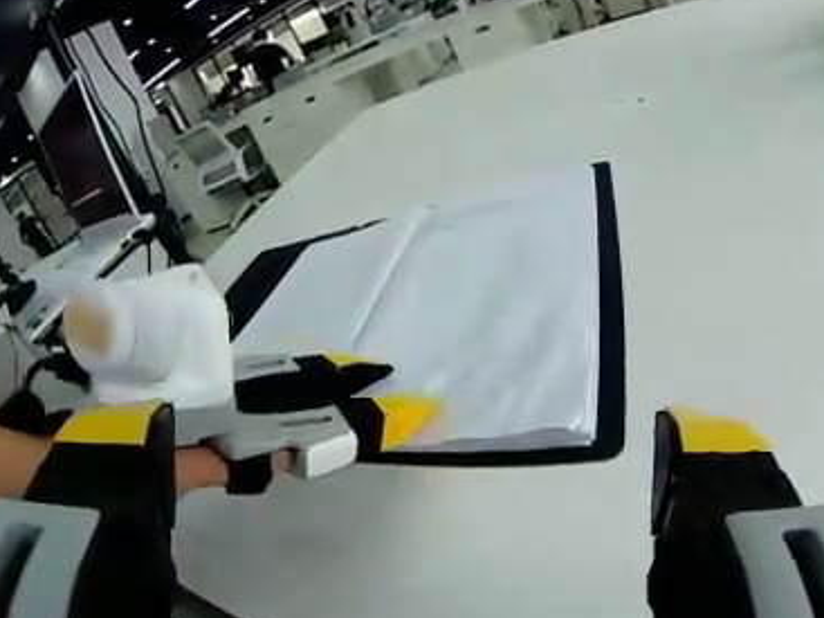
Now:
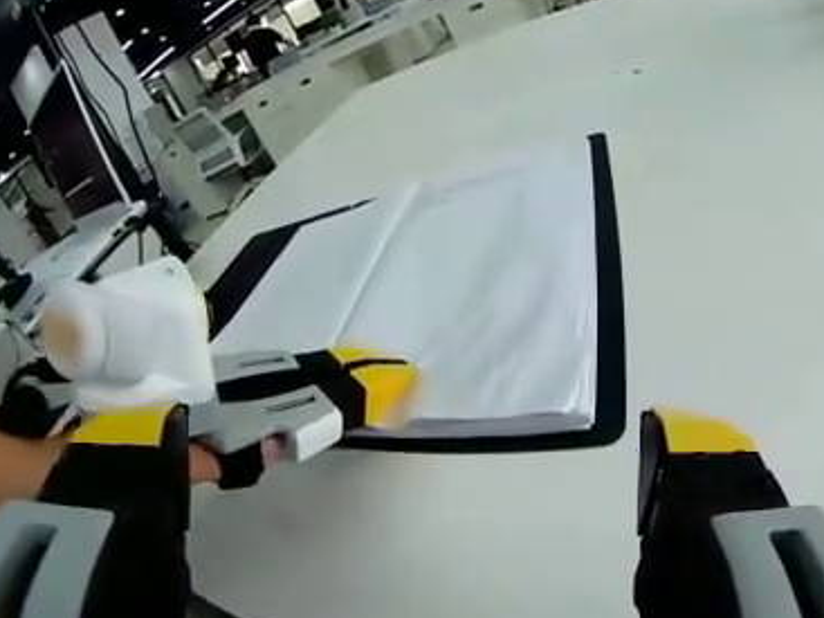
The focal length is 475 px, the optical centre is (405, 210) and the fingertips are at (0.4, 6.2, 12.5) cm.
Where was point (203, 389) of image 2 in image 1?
[222, 391]
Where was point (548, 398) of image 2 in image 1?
[555, 415]
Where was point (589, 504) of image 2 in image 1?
[595, 516]
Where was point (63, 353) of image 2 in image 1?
[89, 345]
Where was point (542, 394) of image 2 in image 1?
[548, 411]
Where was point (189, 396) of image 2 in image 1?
[204, 397]
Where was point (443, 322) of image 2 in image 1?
[453, 343]
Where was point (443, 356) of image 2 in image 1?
[453, 376]
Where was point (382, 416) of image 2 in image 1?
[399, 439]
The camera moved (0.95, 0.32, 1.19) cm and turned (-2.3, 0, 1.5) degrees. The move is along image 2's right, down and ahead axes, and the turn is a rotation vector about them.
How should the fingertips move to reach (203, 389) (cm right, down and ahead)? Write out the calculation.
Same point in image 1: (222, 391)
Lens distortion: too large to triangulate
Depth by eye: about 17.1 cm
Right of the camera: about -8.3 cm
Down from the camera: about 7.3 cm
Offset = (right, down, depth) - fingertips = (-8.3, 7.3, 17.1) - (0.4, 6.2, 12.5) = (-8.7, 1.1, 4.6) cm
Is that point where the fingertips would close? no
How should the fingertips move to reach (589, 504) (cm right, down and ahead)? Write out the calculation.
Same point in image 1: (595, 516)
Lens distortion: too large to triangulate
Depth by eye: about 16.5 cm
Right of the camera: about 7.9 cm
Down from the camera: about 12.7 cm
Offset = (right, down, depth) - fingertips = (7.9, 12.7, 16.5) - (0.4, 6.2, 12.5) = (7.5, 6.5, 4.0) cm
Is that point where the fingertips would close? no
